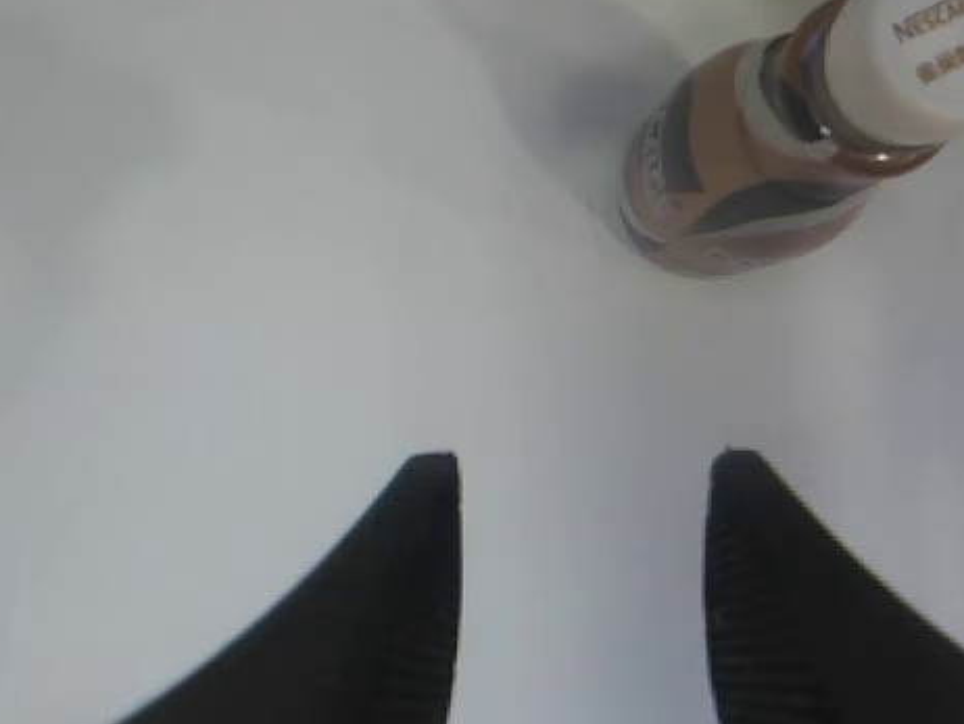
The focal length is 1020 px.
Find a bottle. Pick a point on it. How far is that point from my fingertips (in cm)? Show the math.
Where the fingertips would meet: pixel (585, 526), depth ≈ 12.0 cm
Bottle: pixel (762, 155), depth ≈ 23.0 cm
Ahead = object depth - fingertip depth = 23.0 - 12.0 = 11.0 cm
Right of the fingertips ≈ 4.2 cm
Down from the fingertips ≈ -5.4 cm
Straight-line distance = √(ahead² + right² + down²) = √(11.0² + 4.2² + (-5.4)²) = 13.0 cm
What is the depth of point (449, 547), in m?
0.11
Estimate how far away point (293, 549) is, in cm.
31.3
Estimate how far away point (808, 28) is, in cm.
21.1
